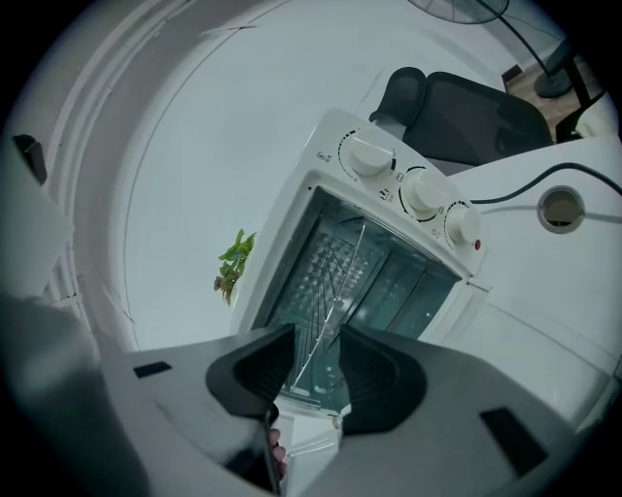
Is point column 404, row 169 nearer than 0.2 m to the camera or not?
yep
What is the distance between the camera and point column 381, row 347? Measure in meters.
0.067
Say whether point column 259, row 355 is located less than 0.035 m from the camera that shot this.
nope
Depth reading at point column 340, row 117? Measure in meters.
0.105
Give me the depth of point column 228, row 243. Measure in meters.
0.542
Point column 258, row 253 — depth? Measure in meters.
0.129
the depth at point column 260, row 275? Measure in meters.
0.134
